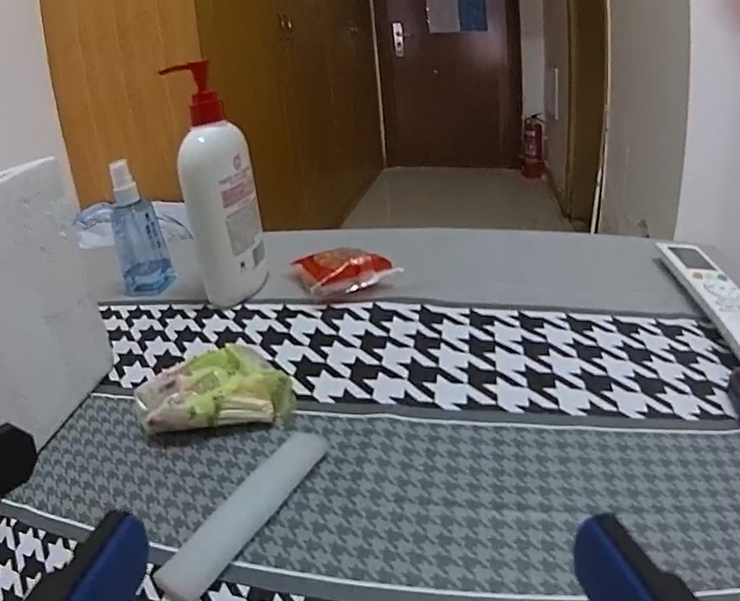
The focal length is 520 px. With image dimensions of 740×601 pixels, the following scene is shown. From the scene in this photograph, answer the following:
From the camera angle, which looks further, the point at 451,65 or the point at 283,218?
the point at 451,65

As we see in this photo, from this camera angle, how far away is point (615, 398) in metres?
0.268

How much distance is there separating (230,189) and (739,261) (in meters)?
1.319

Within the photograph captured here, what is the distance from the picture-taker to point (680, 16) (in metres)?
0.947

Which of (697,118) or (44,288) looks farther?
(697,118)

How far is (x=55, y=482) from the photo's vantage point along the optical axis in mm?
238

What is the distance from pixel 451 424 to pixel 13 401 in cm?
25.1

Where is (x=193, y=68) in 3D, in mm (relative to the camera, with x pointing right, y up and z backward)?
(-128, 176, -340)

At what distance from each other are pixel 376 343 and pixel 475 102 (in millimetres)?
3559

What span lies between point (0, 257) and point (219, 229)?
0.170 m

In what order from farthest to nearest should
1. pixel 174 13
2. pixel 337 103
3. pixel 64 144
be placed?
pixel 337 103
pixel 64 144
pixel 174 13

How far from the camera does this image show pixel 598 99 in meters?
2.287

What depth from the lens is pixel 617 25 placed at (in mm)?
1482

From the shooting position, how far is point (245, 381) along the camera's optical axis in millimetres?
267

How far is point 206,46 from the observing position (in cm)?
130.0

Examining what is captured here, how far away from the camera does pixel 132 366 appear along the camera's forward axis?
339mm

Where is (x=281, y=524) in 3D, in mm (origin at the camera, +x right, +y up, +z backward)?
(-40, -99, -211)

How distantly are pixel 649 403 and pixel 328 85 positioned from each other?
2.483m

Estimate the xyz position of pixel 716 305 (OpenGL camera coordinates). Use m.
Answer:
(0.256, 0.005, -0.320)

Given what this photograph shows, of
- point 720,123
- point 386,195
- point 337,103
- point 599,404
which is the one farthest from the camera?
point 386,195

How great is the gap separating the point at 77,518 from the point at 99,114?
5.123 ft

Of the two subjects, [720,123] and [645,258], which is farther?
[720,123]

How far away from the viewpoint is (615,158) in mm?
1683
